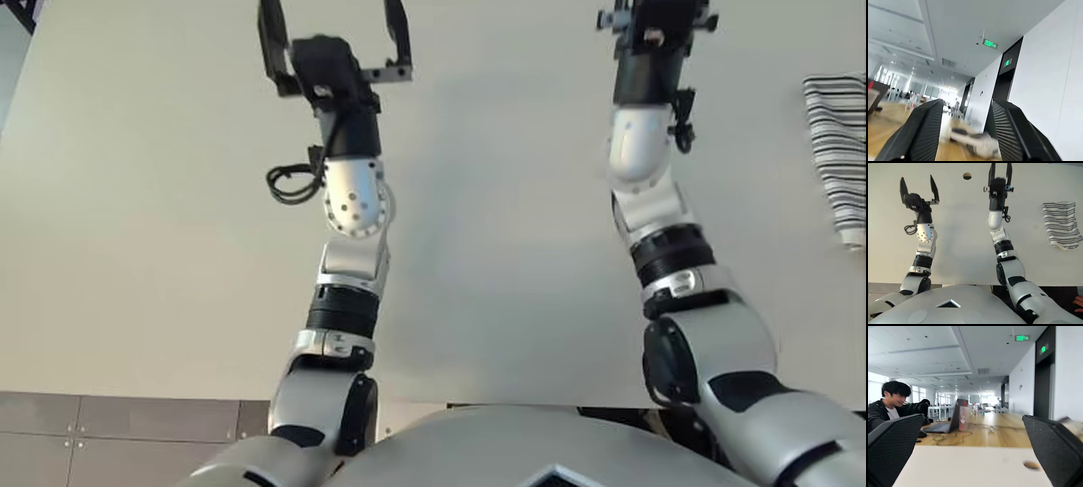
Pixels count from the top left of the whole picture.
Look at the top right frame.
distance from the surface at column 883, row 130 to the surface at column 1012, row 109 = 70.2 centimeters
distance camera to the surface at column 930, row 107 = 7.3 centimeters
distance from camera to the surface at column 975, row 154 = 54.7 centimeters
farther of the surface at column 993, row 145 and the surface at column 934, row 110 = the surface at column 993, row 145
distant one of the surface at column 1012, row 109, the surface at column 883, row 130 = the surface at column 883, row 130
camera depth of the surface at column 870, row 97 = 58.5 centimeters
